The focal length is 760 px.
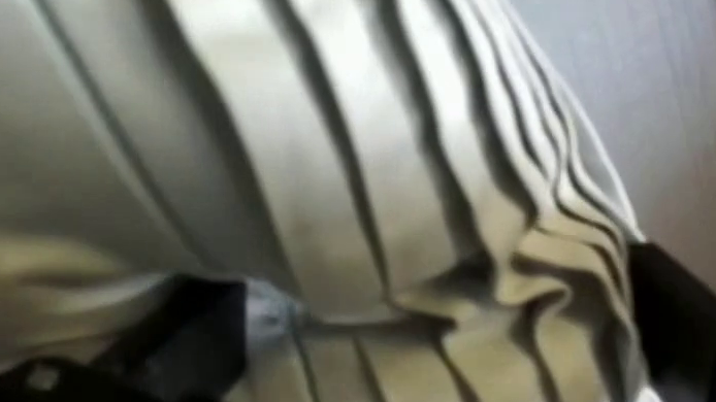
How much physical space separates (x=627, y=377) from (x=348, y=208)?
5.9 cm

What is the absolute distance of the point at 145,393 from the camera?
0.323ft

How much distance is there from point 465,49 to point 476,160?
0.02 metres

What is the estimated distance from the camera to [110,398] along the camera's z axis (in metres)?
0.10

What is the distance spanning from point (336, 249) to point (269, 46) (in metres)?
0.04

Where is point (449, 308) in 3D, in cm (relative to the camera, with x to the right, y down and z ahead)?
(1.6, 1.9, 14.0)

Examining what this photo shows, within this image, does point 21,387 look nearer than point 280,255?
Yes

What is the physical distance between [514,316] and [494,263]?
1.1 centimetres

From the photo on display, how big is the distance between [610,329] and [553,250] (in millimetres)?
18

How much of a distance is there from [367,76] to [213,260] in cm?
4.0

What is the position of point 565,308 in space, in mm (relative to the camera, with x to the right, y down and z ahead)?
(37, 19, 143)

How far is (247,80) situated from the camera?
0.380 ft

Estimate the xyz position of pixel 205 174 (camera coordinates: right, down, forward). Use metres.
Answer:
(-0.024, -0.004, 0.120)

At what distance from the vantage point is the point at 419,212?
0.13 metres

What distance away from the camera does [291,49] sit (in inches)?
4.70

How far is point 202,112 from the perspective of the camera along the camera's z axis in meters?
0.12

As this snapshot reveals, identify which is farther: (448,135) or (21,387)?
(448,135)

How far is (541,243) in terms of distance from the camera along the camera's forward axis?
14.1 centimetres

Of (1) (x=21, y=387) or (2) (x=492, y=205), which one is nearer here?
(1) (x=21, y=387)

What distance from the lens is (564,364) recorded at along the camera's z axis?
14.0cm

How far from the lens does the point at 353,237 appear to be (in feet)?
0.42
